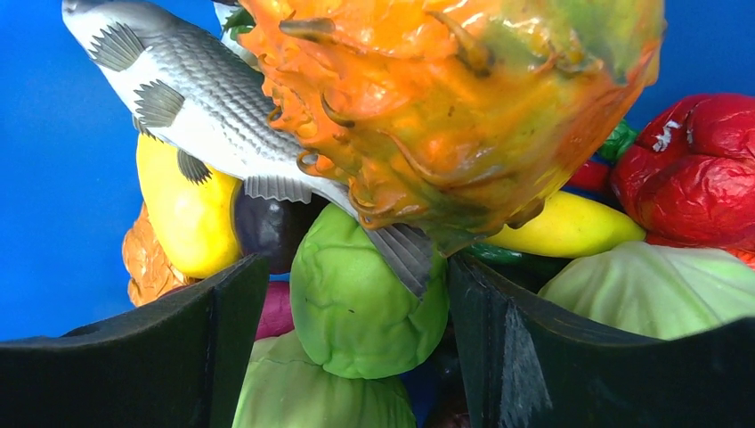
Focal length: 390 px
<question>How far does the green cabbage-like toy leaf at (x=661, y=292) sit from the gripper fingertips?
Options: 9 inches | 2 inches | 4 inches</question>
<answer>4 inches</answer>
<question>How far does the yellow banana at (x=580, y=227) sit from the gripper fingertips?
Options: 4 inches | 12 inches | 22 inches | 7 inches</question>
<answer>4 inches</answer>
